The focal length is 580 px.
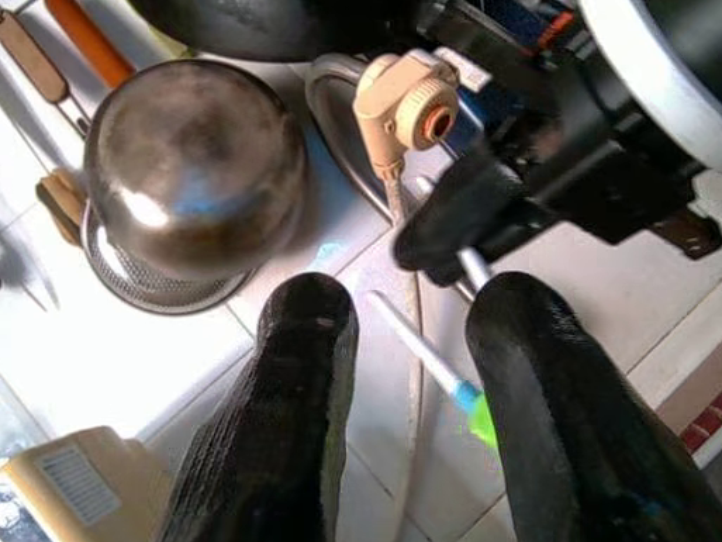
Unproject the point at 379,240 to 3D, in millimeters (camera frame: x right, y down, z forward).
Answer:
(17, -29, 531)

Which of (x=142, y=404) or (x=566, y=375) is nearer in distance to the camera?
(x=566, y=375)

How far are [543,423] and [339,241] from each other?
18.41 inches

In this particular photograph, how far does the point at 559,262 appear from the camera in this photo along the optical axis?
1.688ft

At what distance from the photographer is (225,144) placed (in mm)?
420

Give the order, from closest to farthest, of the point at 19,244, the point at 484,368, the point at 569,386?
the point at 569,386 → the point at 484,368 → the point at 19,244

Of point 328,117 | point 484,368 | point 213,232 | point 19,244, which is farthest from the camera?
point 19,244

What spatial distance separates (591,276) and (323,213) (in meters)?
0.255

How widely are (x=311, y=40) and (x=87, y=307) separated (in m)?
0.317

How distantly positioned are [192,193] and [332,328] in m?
0.351

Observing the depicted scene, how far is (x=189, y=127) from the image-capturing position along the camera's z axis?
0.417m

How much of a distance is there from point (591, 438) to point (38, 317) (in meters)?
0.566

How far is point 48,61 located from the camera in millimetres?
532

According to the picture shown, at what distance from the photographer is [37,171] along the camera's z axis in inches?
21.45

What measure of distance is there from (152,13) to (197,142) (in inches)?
4.43

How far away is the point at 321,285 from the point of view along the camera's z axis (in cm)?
9.9

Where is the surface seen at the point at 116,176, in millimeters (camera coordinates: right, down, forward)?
(-176, -68, 409)

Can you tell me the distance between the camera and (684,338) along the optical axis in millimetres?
499

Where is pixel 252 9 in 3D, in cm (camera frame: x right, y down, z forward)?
(-7.9, -19.1, 41.1)

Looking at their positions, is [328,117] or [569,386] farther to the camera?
[328,117]

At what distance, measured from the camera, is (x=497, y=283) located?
100 millimetres

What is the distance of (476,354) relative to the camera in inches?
4.05

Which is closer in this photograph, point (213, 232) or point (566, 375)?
point (566, 375)
